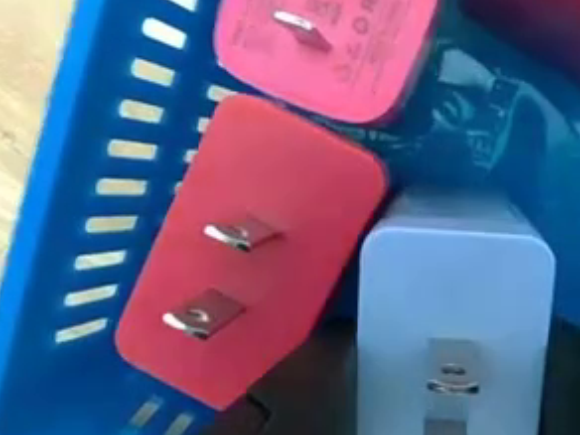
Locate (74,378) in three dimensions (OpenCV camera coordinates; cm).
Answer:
(-3.8, 2.9, 11.9)

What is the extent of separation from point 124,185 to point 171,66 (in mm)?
23

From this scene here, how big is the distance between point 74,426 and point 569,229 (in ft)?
0.35

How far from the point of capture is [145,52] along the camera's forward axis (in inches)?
4.28

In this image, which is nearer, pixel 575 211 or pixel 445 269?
pixel 445 269

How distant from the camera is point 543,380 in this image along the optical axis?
87 mm

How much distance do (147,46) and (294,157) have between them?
35 mm

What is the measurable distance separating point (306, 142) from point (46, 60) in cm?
9.7

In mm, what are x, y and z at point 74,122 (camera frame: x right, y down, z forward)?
(-32, -14, 101)

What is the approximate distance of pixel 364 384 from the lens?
9.2 cm

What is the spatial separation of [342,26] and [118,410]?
0.259ft

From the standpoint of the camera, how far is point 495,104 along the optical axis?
138 millimetres

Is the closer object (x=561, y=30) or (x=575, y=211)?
(x=561, y=30)

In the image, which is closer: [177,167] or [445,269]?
[445,269]

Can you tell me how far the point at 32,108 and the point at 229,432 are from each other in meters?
0.12

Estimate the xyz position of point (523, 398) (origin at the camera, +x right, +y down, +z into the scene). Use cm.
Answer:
(3.3, 2.6, 8.7)

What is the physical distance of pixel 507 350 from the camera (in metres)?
0.09

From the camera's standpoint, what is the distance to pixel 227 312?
97 mm

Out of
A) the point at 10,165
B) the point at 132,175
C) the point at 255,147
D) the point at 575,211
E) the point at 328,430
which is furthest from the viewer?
the point at 10,165

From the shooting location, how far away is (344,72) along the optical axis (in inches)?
4.05

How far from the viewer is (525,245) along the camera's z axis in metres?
0.08

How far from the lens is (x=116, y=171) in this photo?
11.2cm

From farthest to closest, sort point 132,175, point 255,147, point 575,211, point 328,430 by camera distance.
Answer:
point 575,211 → point 132,175 → point 255,147 → point 328,430
